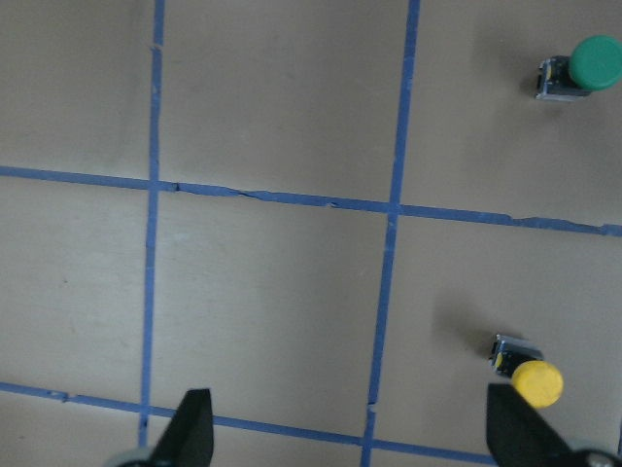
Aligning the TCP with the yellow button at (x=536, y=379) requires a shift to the right.
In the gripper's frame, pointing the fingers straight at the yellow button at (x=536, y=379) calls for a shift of 178 millimeters to the right and 92 millimeters down.
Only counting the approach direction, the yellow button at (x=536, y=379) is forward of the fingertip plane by 217 millimeters.
